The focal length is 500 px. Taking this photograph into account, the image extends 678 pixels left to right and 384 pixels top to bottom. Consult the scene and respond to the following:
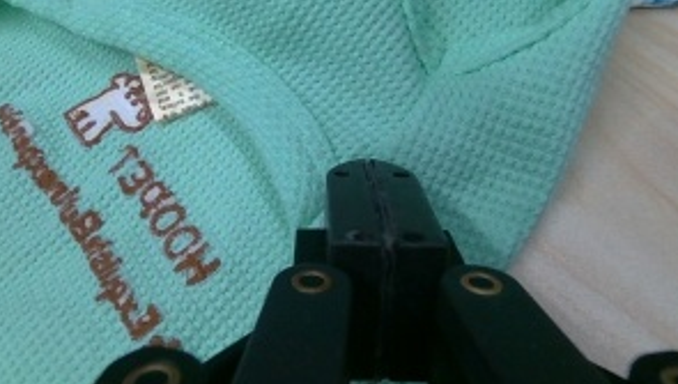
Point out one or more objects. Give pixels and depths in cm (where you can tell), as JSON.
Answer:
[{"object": "brown lettering", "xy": [86, 235], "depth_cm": 10.5}, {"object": "folded green band", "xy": [472, 139]}]

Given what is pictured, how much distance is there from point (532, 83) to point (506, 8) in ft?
0.101

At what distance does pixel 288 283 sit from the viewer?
70 mm

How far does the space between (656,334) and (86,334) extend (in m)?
0.114

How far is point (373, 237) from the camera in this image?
0.076 meters

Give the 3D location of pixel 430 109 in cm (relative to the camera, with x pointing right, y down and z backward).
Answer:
(2.0, -1.8, -10.8)

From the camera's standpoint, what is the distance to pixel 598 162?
0.120m

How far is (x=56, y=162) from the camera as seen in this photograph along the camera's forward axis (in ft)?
0.381

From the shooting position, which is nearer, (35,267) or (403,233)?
(403,233)

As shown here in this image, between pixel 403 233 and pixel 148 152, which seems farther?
pixel 148 152

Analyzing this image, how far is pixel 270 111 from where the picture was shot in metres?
0.110

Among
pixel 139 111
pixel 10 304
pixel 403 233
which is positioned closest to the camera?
pixel 403 233

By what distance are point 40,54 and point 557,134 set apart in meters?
0.141

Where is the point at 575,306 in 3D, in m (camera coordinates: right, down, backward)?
(0.050, 0.024, -0.110)

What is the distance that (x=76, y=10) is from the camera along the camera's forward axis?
0.451ft

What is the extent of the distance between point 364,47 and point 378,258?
0.200 ft

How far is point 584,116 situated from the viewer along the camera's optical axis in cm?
10.6

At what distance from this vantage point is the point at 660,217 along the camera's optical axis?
115mm
